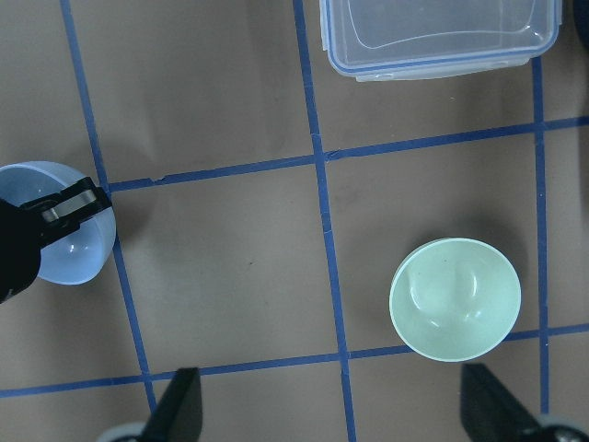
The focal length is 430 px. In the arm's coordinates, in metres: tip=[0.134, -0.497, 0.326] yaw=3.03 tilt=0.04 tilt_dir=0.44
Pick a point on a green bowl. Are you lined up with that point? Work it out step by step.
Green bowl: at (455, 299)
Where the gripper would land: (318, 232)
Error right in the picture ≈ 0.155 m
Error up in the picture ≈ -0.081 m
Picture right, in the arm's axes = (cos(yaw), sin(yaw)) = (cos(3.03), sin(3.03)) = (-0.994, 0.111)
Picture up, in the arm's axes = (-sin(yaw), cos(yaw)) = (-0.111, -0.994)
Move = error right × picture right + error up × picture up = 0.155 × (-0.994, 0.111) + (-0.081) × (-0.111, -0.994) = (-0.145, 0.098) m
New position = tip + move = (0.134, -0.497) + (-0.145, 0.098) = (-0.011, -0.399) m
Length of the move = √((-0.145)² + 0.098²) = 0.175 m
Lined up (within 0.02 m)? 0.175 ≥ 0.02, so no
